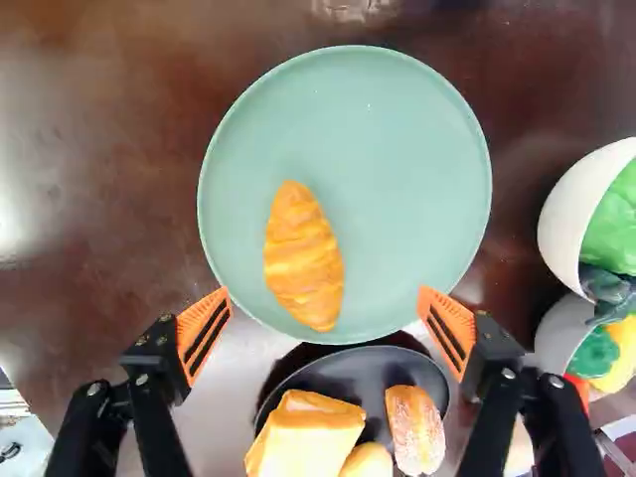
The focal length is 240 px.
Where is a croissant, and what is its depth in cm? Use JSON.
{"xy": [302, 260], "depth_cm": 18.5}
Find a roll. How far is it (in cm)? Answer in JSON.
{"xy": [415, 429], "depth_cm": 26.4}
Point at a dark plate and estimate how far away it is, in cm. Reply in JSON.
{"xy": [351, 373], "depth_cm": 28.8}
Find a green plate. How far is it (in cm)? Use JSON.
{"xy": [407, 190], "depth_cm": 21.6}
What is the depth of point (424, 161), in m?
0.21
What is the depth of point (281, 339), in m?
0.26
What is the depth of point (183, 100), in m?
0.17
